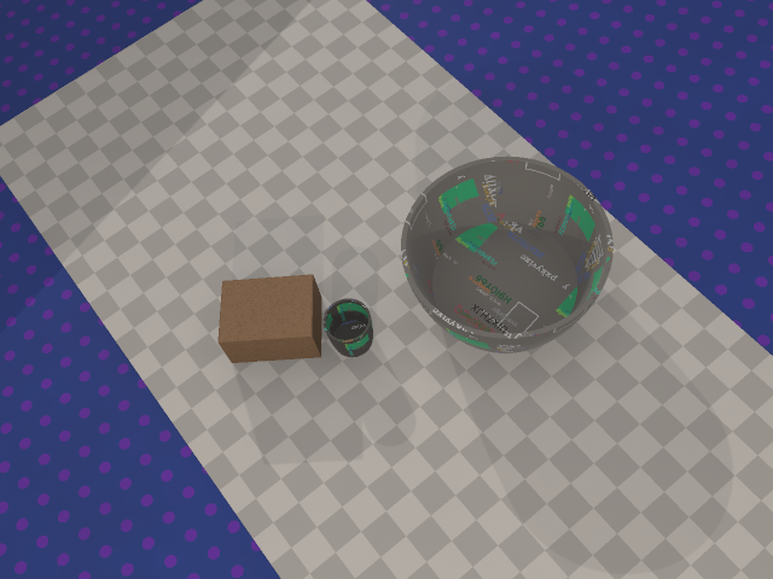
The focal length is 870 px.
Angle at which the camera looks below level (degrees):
62
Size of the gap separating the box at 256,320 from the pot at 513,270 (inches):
2.5
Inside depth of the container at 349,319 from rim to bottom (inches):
1.1
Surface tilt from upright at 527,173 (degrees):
8
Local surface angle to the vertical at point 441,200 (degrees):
11
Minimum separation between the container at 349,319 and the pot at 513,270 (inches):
1.3
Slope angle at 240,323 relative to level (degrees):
0
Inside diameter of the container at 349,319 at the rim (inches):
1.1
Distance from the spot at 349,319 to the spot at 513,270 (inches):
4.6
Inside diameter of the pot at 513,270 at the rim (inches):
4.9
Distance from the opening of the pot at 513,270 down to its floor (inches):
2.1
